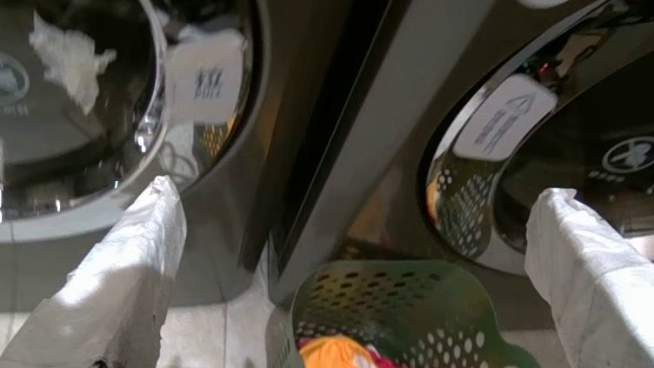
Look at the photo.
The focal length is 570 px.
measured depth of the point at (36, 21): 36.3 centimetres
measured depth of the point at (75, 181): 52.8 centimetres
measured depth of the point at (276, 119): 49.1 centimetres
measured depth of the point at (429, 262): 69.5 centimetres
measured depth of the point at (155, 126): 46.3 centimetres
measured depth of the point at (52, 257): 64.7 centimetres
